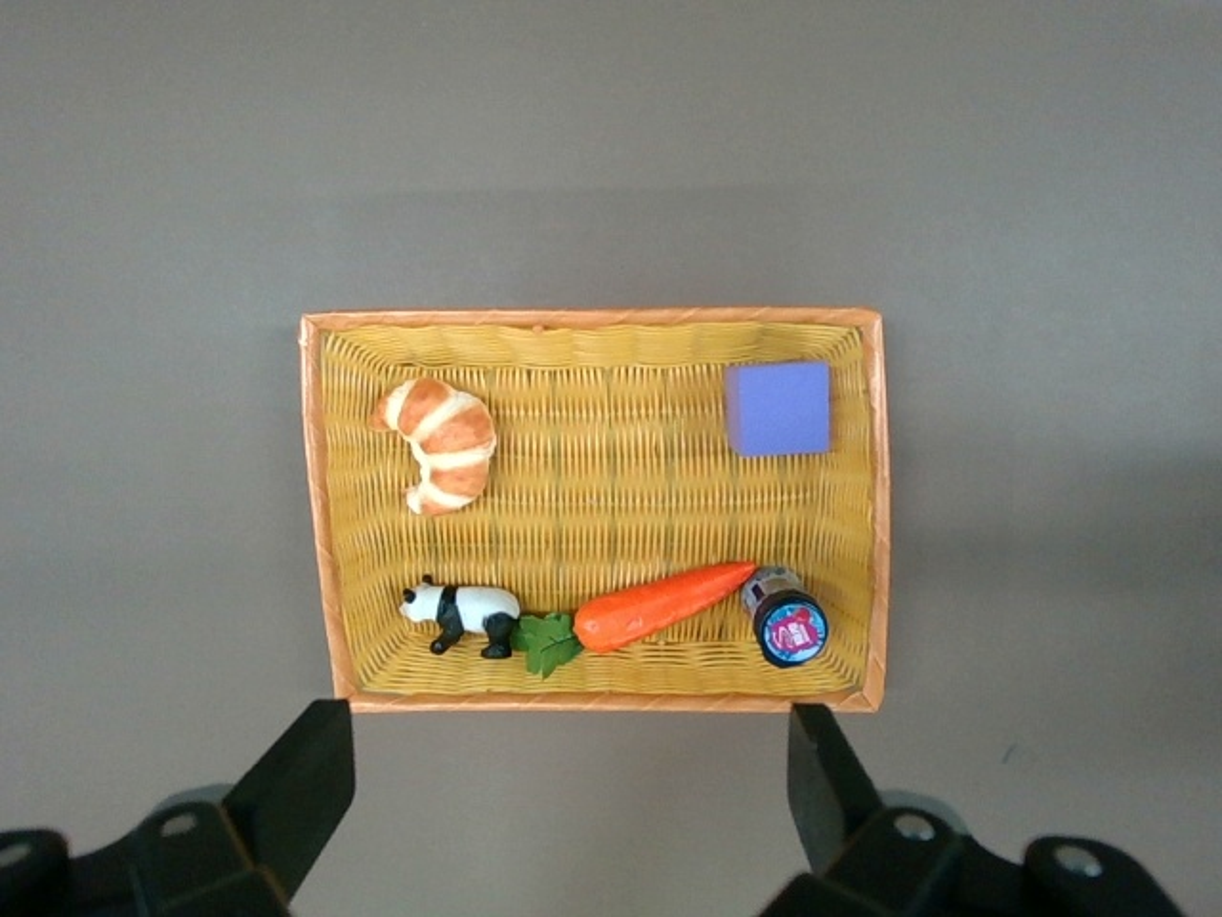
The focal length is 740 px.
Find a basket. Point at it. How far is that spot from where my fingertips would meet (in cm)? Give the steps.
Where the fingertips would meet: at (570, 746), depth ≈ 16.4 cm
Basket: at (621, 488), depth ≈ 57.2 cm
Ahead = object depth - fingertip depth = 57.2 - 16.4 = 40.8 cm
Right of the fingertips ≈ 1.4 cm
Down from the fingertips ≈ -4.6 cm
Total distance = √(ahead² + right² + down²) = √(40.8² + 1.4² + (-4.6)²) = 41.1 cm
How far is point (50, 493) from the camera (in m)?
0.580
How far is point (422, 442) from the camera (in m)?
0.525
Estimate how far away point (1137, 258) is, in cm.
55.2
